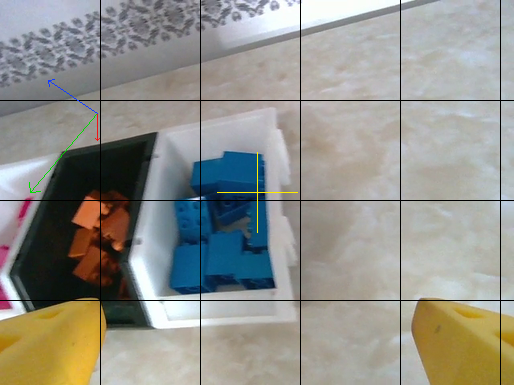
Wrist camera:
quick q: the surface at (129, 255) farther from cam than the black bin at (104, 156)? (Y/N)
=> N.
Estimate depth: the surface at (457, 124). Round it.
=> 32 centimetres.
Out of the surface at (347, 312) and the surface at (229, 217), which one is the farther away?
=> The surface at (229, 217).
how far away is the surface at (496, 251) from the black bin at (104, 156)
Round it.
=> 38 centimetres.
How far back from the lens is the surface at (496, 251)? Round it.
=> 25 centimetres.
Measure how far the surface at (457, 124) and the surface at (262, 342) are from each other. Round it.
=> 29 centimetres.
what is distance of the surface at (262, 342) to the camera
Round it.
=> 26 centimetres.
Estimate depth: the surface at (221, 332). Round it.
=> 28 centimetres.
